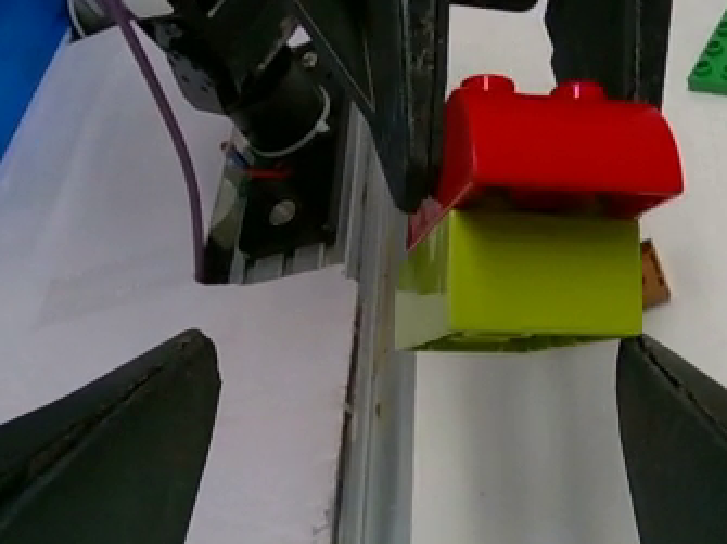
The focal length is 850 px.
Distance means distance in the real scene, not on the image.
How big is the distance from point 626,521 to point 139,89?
589 millimetres

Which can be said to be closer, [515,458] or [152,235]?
[515,458]

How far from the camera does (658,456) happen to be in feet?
0.382

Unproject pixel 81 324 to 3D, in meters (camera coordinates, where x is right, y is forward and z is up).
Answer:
(-0.198, 0.623, -0.037)

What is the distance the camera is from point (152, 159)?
70.2 centimetres

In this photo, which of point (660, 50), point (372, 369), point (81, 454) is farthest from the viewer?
point (372, 369)

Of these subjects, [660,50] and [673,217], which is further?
[673,217]

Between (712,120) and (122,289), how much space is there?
412 mm

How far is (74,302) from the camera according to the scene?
64.4cm

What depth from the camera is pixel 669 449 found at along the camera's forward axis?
0.111 m

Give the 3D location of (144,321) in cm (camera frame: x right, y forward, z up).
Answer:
(-14.6, 58.9, -3.3)

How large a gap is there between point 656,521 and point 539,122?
0.060 meters

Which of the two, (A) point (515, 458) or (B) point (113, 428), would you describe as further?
(A) point (515, 458)

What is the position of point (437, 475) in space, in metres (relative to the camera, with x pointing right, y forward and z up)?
(0.036, 0.415, -0.099)

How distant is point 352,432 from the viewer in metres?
0.454

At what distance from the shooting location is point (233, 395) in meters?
0.510

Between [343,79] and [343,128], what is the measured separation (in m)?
0.416

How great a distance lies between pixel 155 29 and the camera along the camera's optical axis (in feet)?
1.663

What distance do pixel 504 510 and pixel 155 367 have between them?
0.968 feet

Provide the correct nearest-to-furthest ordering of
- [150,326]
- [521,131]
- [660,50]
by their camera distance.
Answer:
[521,131] < [660,50] < [150,326]

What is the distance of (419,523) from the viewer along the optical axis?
0.405 metres

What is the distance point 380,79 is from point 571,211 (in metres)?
0.052

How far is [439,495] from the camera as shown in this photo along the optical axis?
0.409 metres
